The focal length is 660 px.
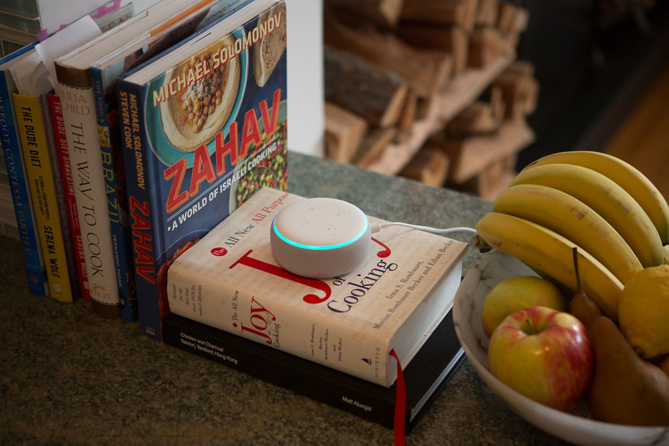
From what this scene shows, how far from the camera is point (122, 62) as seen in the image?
605mm

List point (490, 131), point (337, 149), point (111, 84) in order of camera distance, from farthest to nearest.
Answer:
point (490, 131), point (337, 149), point (111, 84)

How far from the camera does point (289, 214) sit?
677 millimetres

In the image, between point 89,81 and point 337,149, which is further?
point 337,149

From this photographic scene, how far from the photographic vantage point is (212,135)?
69 cm

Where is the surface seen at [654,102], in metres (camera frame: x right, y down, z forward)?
(1.45, -0.55, 3.01)

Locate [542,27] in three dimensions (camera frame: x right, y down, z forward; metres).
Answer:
(0.73, -0.68, 2.31)

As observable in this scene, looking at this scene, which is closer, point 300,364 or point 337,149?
point 300,364

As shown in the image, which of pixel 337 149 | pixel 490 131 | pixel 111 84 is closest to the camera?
pixel 111 84

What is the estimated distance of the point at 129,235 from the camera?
0.68 meters

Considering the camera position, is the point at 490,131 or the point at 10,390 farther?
the point at 490,131

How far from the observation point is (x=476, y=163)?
2.04 metres

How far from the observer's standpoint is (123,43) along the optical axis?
2.12ft

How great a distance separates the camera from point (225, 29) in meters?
0.68

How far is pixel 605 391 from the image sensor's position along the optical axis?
1.70ft

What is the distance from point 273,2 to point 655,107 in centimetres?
270

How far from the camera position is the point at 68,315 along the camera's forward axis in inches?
29.1

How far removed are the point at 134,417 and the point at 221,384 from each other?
0.09 metres

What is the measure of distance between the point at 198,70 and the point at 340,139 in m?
0.79

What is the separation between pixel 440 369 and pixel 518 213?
17 cm

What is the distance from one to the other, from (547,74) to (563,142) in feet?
0.93

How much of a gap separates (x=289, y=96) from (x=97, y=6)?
411 millimetres

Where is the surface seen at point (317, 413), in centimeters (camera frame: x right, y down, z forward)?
(-2, 18, 62)
